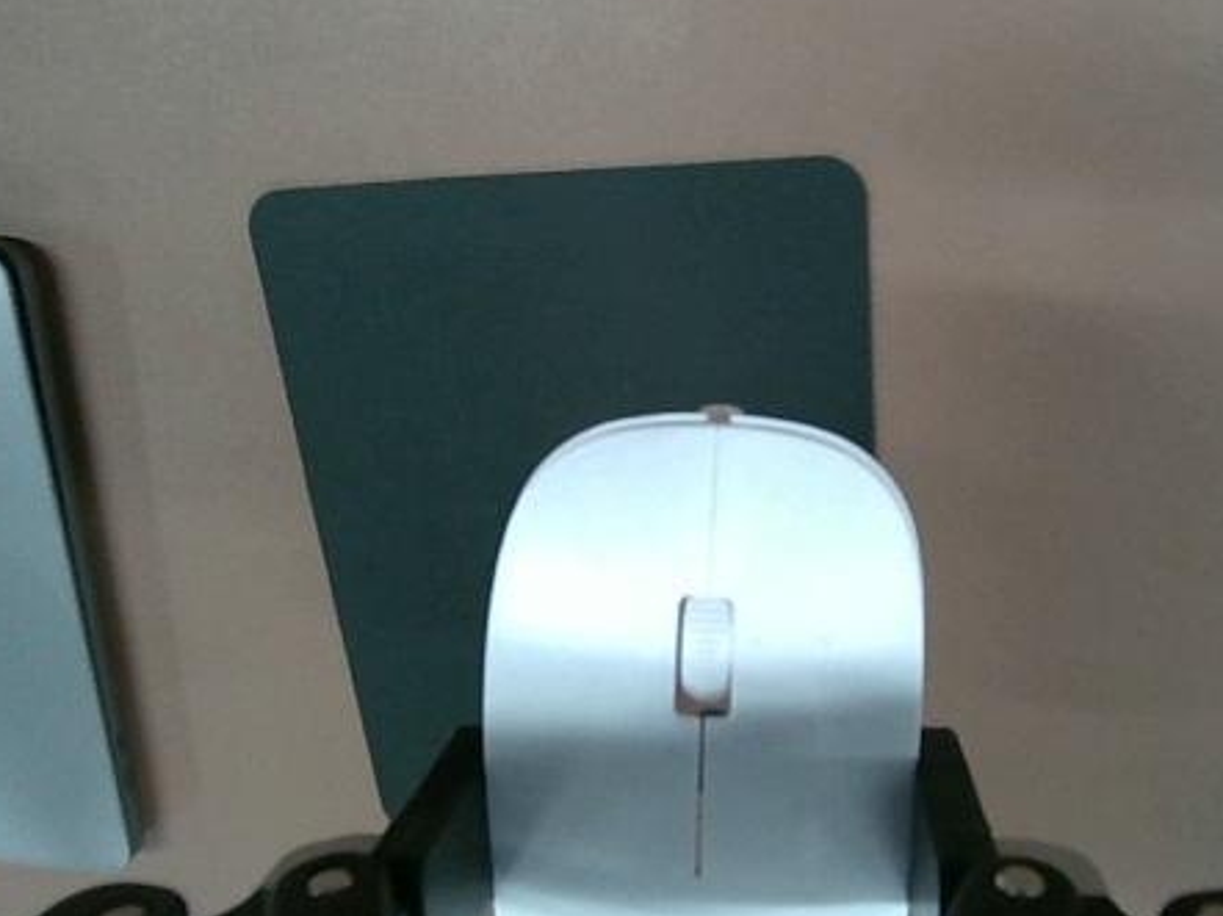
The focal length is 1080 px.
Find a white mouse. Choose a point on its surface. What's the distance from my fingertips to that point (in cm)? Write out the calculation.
Where the fingertips would meet: pixel (702, 816), depth ≈ 16.4 cm
White mouse: pixel (701, 646), depth ≈ 13.3 cm
Forward = object depth − fingertip depth = 13.3 − 16.4 = -3.1 cm
Right of the fingertips ≈ 0.2 cm
Down from the fingertips ≈ -3.3 cm
Total distance = √(forward² + right² + down²) = √((-3.1)² + 0.2² + (-3.3)²) = 4.5 cm
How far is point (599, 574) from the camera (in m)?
0.13
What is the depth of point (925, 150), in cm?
26.3
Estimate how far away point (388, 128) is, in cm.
27.3
